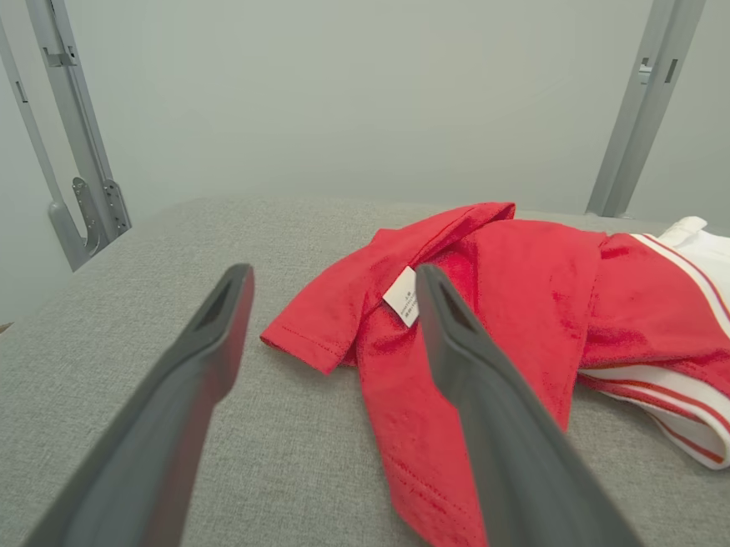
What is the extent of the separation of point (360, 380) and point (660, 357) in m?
0.16

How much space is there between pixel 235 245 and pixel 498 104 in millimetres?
525

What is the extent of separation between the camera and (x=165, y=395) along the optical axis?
0.07 meters

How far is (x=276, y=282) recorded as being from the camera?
12.98 inches

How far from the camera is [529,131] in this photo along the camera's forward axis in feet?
2.31

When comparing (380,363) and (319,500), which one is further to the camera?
(380,363)

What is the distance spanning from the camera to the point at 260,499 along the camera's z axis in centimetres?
19.7

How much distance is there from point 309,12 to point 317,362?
2.016 feet

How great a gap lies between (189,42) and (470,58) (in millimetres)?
478

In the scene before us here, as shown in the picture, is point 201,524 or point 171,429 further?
point 201,524

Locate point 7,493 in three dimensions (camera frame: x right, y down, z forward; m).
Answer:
(-0.181, 0.113, 0.188)

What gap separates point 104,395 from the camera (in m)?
0.23

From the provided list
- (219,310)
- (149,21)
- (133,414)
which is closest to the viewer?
(133,414)

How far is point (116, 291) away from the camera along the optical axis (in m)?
0.32

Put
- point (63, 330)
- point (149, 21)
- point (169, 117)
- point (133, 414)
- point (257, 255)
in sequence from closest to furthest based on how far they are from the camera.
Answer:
point (133, 414) < point (63, 330) < point (257, 255) < point (149, 21) < point (169, 117)

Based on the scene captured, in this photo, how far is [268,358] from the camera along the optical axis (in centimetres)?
26.3

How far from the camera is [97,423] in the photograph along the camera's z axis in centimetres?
22.1

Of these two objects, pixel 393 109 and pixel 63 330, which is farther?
pixel 393 109

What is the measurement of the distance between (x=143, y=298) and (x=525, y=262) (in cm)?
28.2

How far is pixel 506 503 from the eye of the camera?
0.07m

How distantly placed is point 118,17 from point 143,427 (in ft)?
2.80

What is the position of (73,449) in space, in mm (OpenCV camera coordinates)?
(-159, 97, 208)

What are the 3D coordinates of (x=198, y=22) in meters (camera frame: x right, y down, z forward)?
(-0.283, -0.430, 0.645)
